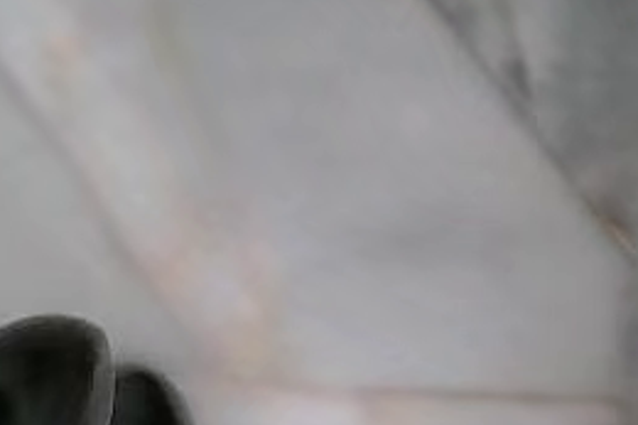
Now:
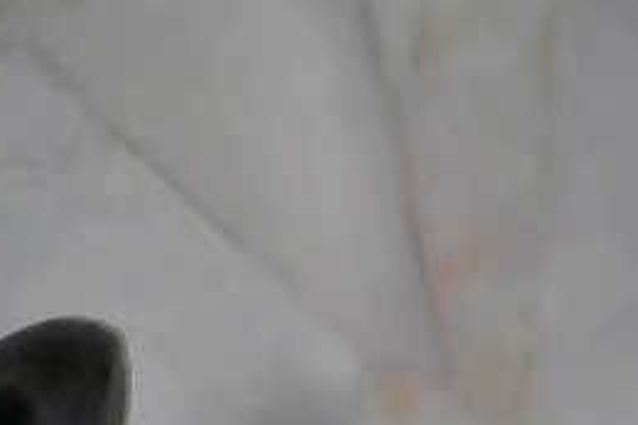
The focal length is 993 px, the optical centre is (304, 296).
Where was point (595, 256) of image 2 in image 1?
[290, 200]
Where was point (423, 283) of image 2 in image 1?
[146, 289]
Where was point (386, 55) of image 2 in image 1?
[24, 94]
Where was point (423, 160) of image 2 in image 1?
[99, 177]
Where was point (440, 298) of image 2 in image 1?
[167, 296]
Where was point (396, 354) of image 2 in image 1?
[149, 364]
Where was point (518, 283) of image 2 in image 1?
[232, 253]
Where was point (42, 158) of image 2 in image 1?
out of view
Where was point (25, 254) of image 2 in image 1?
out of view
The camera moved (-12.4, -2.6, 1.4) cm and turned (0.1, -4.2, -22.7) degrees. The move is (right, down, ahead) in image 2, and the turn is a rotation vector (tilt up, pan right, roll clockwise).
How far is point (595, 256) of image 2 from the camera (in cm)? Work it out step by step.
In image 1: (290, 200)
Lens distortion: small
With the camera's turn undone = (290, 200) rotated by (-0.1, 4.2, 22.7) degrees = (399, 218)
Shift in x = 399 - 595 = -196 px
Pixels from centre = 399 - 304 = 95 px
Depth = (focal length * move right - pixels from centre * move ahead) / shift = (993 * (-12.4) - 95 * 1.4) / (-196) = (-12313.2 - 133) / (-196) = -12446.2 / (-196) = 63.5 cm
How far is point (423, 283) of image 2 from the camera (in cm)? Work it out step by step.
In image 1: (146, 289)
Lens distortion: small
With the camera's turn undone = (146, 289) rotated by (-0.1, 4.2, 22.7) degrees = (232, 245)
Shift in x = 232 - 423 = -191 px
Pixels from centre = 232 - 304 = -72 px
Depth = (focal length * move right - pixels from centre * move ahead) / shift = (993 * (-12.4) - (-72) * 1.4) / (-191) = (-12313.2 - (-100.8)) / (-191) = -12212.4 / (-191) = 63.9 cm
